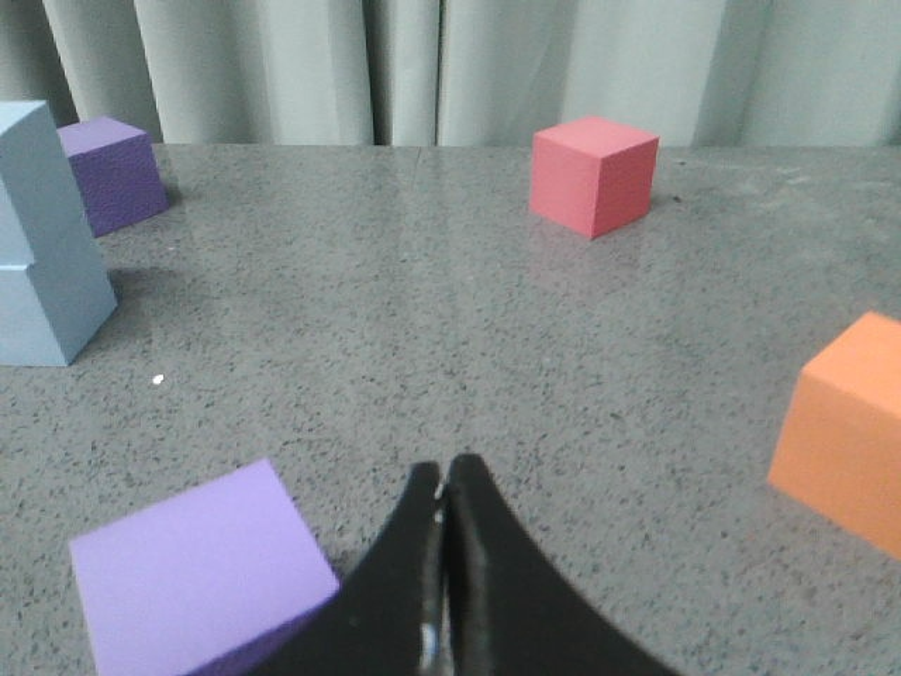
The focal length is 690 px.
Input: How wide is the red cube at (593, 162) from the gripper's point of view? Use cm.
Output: Something like 8.4 cm.
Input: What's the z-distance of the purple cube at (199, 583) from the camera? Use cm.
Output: Maybe 19.2 cm.
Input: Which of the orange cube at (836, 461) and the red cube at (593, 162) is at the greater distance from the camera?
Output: The farther one is the red cube.
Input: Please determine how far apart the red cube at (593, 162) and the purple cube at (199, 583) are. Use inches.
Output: Best guess: 14.0 in.
